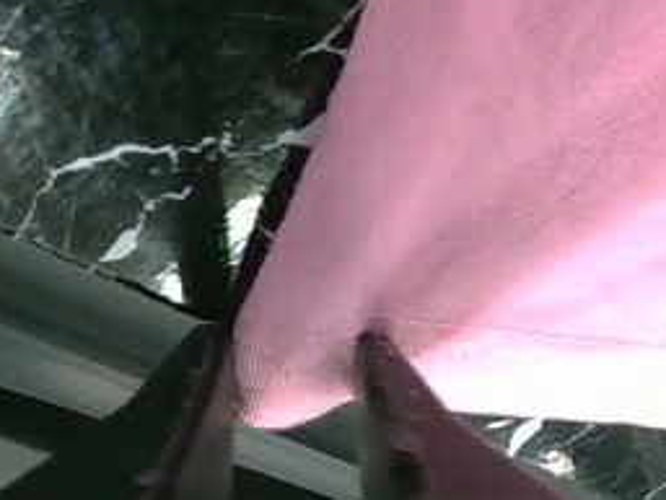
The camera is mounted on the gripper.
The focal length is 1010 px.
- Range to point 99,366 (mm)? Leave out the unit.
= 149
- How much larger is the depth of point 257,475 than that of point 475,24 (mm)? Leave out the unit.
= 74
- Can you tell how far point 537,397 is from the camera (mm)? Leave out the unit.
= 155
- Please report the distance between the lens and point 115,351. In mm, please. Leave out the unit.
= 147
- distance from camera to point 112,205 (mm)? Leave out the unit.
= 125
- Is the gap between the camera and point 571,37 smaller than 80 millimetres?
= Nope
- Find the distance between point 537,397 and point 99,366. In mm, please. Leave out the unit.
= 66
